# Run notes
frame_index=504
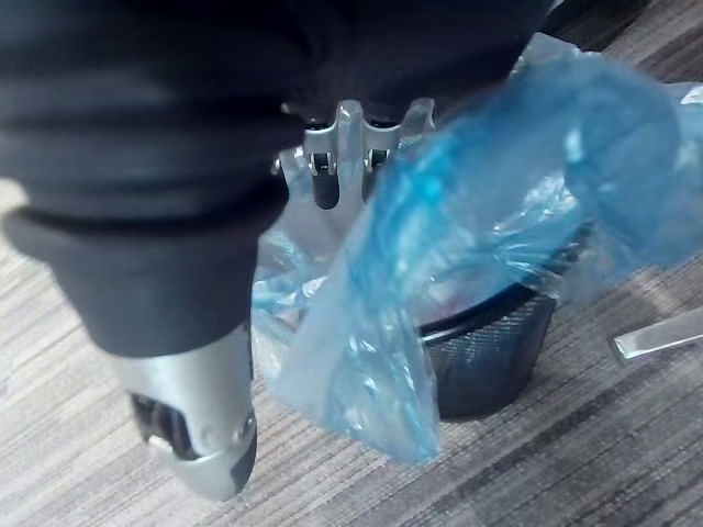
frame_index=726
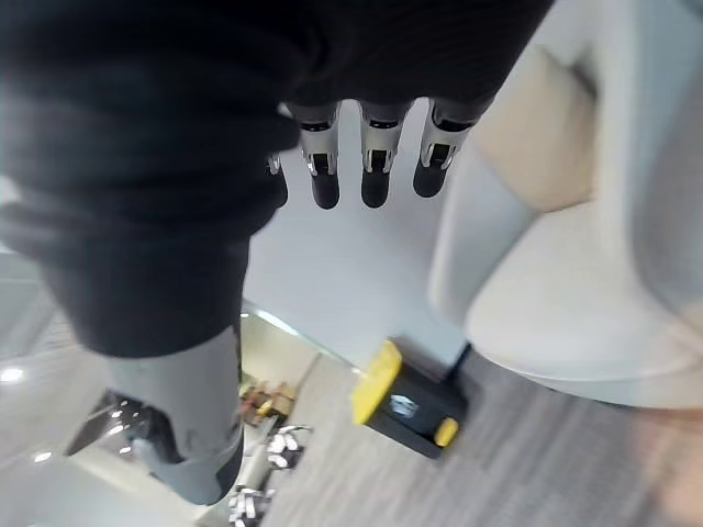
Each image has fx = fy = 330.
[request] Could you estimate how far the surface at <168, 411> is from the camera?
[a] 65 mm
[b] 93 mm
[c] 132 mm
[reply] [b] 93 mm
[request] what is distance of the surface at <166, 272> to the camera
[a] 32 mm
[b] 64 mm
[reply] [b] 64 mm
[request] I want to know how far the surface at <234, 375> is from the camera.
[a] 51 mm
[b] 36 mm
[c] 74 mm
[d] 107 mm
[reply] [d] 107 mm
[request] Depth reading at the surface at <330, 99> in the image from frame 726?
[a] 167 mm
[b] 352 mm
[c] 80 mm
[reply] [c] 80 mm
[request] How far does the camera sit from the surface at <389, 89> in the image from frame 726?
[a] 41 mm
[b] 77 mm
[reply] [b] 77 mm
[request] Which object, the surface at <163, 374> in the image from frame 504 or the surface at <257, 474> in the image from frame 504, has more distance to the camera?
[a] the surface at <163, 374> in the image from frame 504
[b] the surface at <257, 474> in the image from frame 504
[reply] [b] the surface at <257, 474> in the image from frame 504
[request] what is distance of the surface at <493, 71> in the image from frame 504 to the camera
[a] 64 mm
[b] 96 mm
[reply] [b] 96 mm
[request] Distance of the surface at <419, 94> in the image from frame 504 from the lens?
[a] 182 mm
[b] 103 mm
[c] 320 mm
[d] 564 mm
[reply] [b] 103 mm
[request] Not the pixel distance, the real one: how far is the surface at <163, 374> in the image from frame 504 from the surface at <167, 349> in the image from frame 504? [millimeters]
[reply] 9 mm.
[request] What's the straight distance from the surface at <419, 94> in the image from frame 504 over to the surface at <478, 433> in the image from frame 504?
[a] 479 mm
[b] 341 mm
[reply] [a] 479 mm
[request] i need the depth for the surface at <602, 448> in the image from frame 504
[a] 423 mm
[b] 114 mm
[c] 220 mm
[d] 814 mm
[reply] [a] 423 mm
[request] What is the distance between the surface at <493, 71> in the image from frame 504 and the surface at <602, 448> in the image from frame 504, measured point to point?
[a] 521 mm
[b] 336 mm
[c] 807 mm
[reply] [a] 521 mm
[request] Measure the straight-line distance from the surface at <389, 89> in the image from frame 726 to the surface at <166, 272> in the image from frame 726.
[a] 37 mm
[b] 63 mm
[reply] [b] 63 mm
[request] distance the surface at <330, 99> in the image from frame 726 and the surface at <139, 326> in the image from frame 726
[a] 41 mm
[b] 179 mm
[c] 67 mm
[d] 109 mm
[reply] [c] 67 mm
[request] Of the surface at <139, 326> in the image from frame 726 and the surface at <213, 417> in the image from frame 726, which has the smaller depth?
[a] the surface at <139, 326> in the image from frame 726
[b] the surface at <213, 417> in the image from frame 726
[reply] [a] the surface at <139, 326> in the image from frame 726
